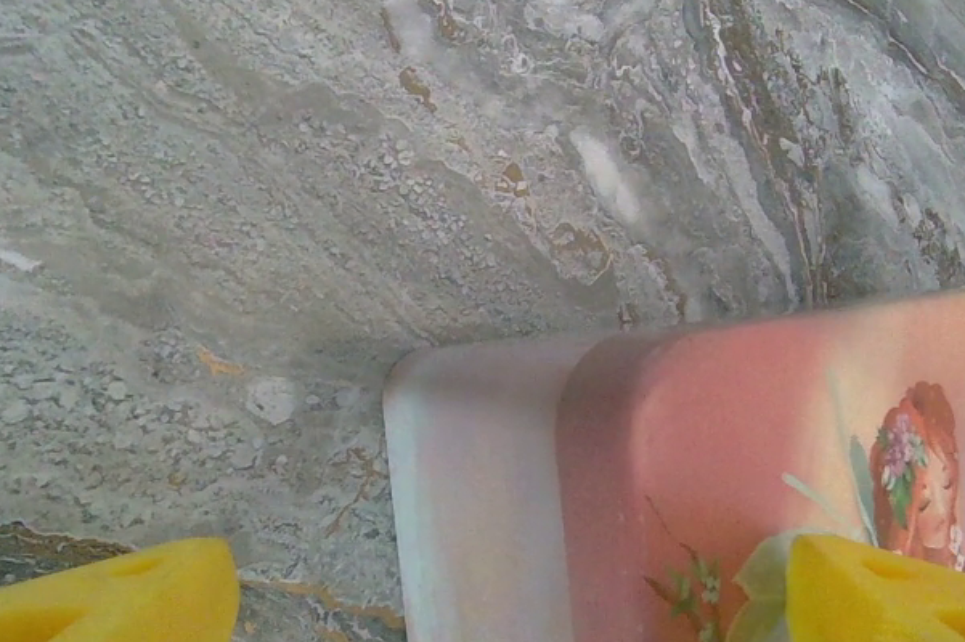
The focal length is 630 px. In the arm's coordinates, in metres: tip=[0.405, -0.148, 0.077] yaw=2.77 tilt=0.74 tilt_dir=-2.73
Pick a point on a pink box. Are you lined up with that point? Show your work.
Pink box: pixel (697, 466)
Where the gripper would land if lowered straight down: (357, 501)
Error right in the image ~ 0.017 m
Error up in the image ~ 0.016 m
Image right, in the arm's axes = (cos(yaw), sin(yaw)) = (cos(2.77), sin(2.77)) = (-0.932, 0.363)
Image up, in the arm's axes = (-sin(yaw), cos(yaw)) = (-0.363, -0.932)
Move = error right * image right + error up * image up = 0.017 * (-0.932, 0.363) + 0.016 * (-0.363, -0.932) = (-0.022, -0.009) m
Goal = tip + move = (0.405, -0.148) + (-0.022, -0.009) = (0.383, -0.157) m
Distance to move = sqrt((-0.022)**2 + (-0.009)**2) = 0.024 m
Lined up (within 0.02 m)? 0.024 >= 0.02, so no
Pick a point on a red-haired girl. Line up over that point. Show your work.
Red-haired girl: pixel (914, 474)
Where the gripper would land if lowered straight down: (357, 501)
Error right in the image ~ 0.074 m
Error up in the image ~ 0.011 m
Image right, in the arm's axes = (cos(yaw), sin(yaw)) = (cos(2.77), sin(2.77)) = (-0.932, 0.363)
Image up, in the arm's axes = (-sin(yaw), cos(yaw)) = (-0.363, -0.932)
Move = error right * image right + error up * image up = 0.074 * (-0.932, 0.363) + 0.011 * (-0.363, -0.932) = (-0.073, 0.017) m
Goal = tip + move = (0.405, -0.148) + (-0.073, 0.017) = (0.332, -0.131) m
Distance to move = sqrt((-0.073)**2 + 0.017**2) = 0.075 m
Lined up before moving (within 0.02 m)? 0.075 >= 0.02, so no
